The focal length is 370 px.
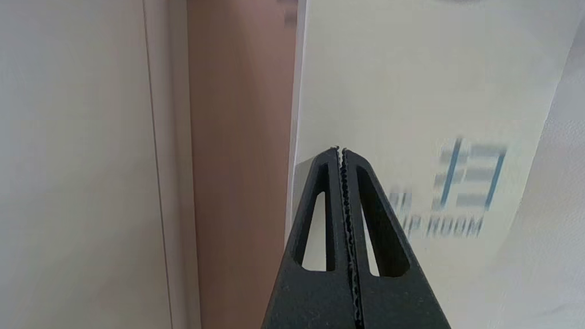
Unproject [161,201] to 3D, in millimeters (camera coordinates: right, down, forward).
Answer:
(-200, 57, 569)

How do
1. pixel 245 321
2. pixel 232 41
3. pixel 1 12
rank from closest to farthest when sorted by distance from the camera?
pixel 1 12, pixel 232 41, pixel 245 321

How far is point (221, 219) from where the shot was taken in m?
0.64

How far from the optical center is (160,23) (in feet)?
1.67

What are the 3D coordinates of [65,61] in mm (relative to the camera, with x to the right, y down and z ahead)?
(-250, -114, 416)

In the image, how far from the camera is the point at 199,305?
2.487 feet

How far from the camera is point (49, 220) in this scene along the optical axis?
437 millimetres

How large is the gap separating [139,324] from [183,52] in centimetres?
43.9

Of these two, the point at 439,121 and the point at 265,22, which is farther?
the point at 265,22

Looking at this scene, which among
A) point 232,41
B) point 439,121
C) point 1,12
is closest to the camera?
point 439,121

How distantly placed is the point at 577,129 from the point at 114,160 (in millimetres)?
490

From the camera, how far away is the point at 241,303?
26.49 inches

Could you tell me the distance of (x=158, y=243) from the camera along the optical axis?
0.58 m

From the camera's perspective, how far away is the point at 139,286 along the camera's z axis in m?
0.57

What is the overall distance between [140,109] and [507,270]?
47.0cm

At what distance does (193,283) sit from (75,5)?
506 millimetres

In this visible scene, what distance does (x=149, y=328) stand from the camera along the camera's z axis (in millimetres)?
604

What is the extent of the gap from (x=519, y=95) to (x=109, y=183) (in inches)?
18.99

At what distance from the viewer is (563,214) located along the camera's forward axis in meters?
0.16

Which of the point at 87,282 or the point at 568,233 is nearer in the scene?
the point at 568,233

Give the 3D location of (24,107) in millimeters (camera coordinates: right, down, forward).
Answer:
(-280, -60, 392)

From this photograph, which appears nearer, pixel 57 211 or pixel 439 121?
pixel 439 121

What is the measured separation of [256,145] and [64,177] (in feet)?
0.82
